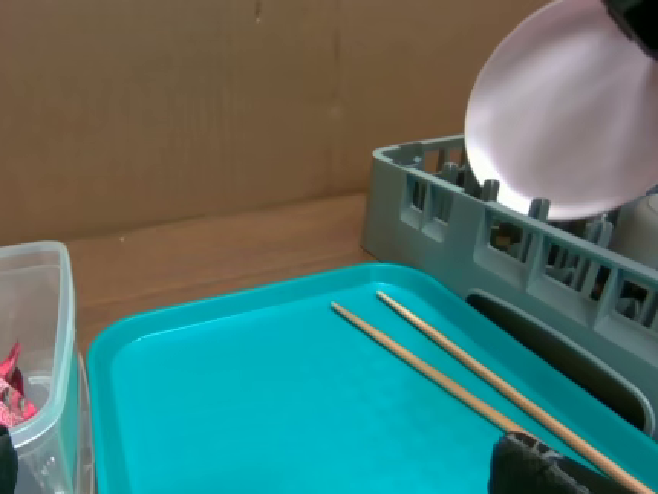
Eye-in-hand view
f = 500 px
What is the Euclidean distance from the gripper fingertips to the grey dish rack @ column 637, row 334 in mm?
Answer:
301
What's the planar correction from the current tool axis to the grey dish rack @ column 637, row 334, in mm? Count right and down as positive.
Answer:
227, 87
